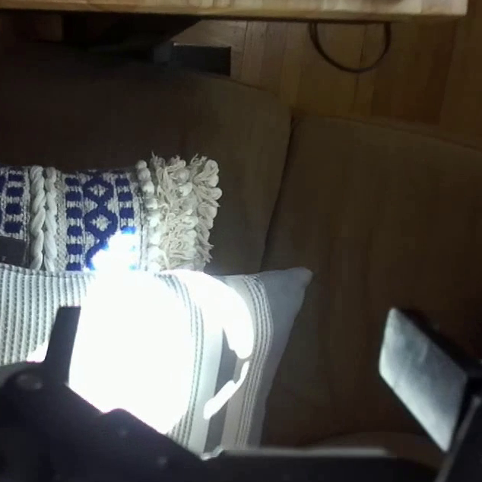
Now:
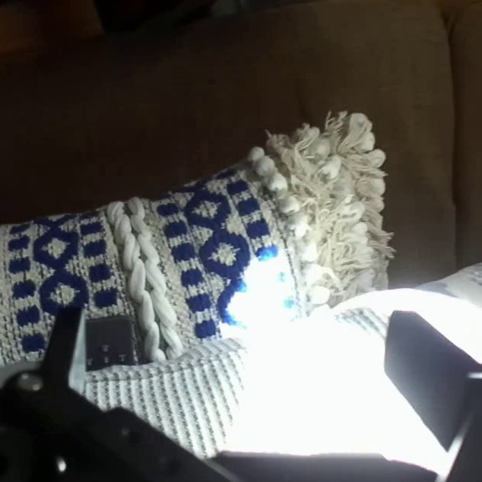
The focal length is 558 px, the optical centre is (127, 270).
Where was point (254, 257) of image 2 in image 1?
[119, 230]
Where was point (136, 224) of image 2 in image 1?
[48, 185]
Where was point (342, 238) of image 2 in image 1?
[178, 236]
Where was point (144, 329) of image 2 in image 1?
[32, 255]
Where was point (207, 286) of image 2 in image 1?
[83, 239]
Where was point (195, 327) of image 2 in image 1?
[67, 264]
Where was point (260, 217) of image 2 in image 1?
[130, 206]
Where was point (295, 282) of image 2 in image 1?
[140, 255]
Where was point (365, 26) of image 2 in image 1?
[238, 105]
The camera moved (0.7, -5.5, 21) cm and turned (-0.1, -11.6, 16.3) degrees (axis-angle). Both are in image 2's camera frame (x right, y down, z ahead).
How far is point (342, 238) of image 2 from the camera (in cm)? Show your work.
Same point in image 1: (178, 236)
Lens distortion: small
With the camera's turn undone = (178, 236) rotated by (0.1, 11.6, -16.3) degrees = (282, 204)
Parallax in x = 282 - 342 = -60 px
Pixels from centre = 282 - 127 = 155 px
Depth = (focal length * move right - pixels from centre * move ahead) / parallax = (558 * 0.7 - 155 * 21) / (-60) = (390.6 - 3255) / (-60) = -2864.4 / (-60) = 47.7 cm
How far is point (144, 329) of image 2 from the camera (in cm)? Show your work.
Same point in image 1: (32, 255)
Lens distortion: small
With the camera's turn undone = (32, 255) rotated by (0.1, 11.6, -16.3) degrees = (144, 265)
Parallax in y = 265 - 329 = -64 px
Pixels from centre = 265 - 270 = -5 px
Depth = (focal length * move down - pixels from centre * move ahead) / parallax = (558 * (-5.5) - (-5) * 21) / (-64) = (-3069 - (-105)) / (-64) = -2964 / (-64) = 46.3 cm
